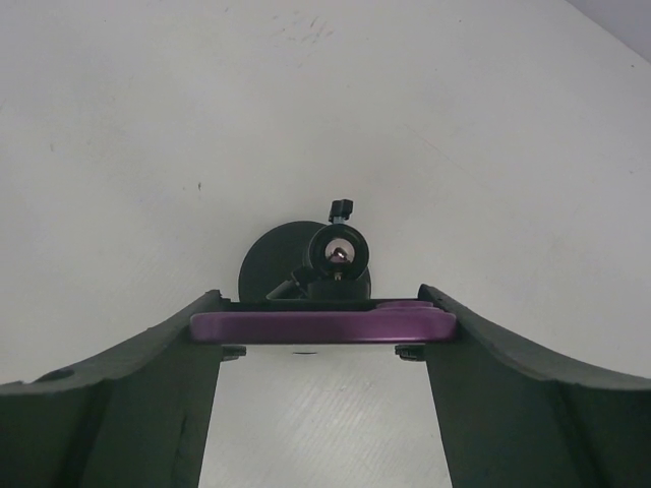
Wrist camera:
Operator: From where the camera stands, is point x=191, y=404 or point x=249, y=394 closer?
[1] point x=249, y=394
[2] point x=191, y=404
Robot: [2]
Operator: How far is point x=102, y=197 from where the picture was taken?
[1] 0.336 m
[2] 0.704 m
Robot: [1]
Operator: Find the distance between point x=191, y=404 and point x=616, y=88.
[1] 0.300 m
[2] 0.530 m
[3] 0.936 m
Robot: [2]
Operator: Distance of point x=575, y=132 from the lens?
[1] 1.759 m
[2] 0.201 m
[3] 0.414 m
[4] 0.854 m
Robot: [3]
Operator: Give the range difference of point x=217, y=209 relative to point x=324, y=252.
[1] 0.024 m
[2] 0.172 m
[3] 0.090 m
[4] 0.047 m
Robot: [2]
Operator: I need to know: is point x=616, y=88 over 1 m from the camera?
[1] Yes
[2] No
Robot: [2]
